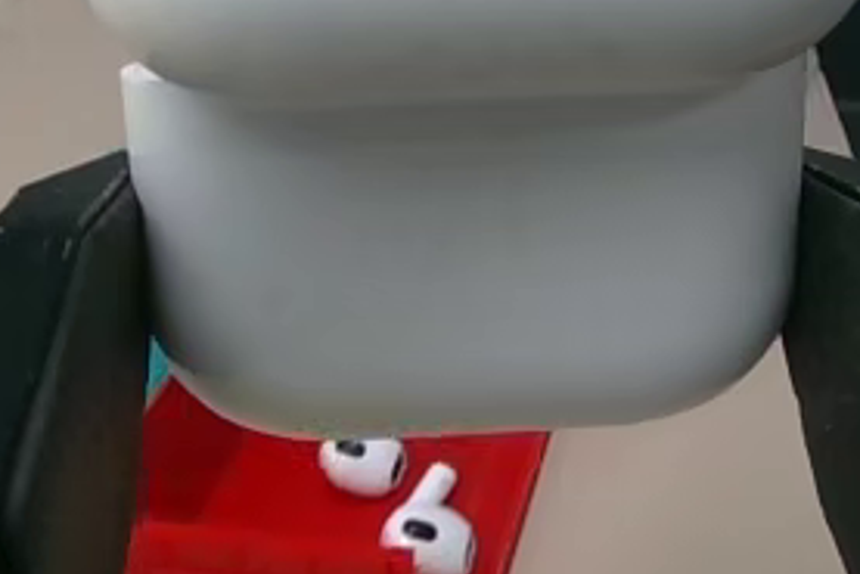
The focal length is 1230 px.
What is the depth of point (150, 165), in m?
0.088
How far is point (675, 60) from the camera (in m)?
0.075
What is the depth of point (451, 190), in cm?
8.5
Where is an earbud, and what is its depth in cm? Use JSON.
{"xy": [448, 541], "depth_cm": 22.5}
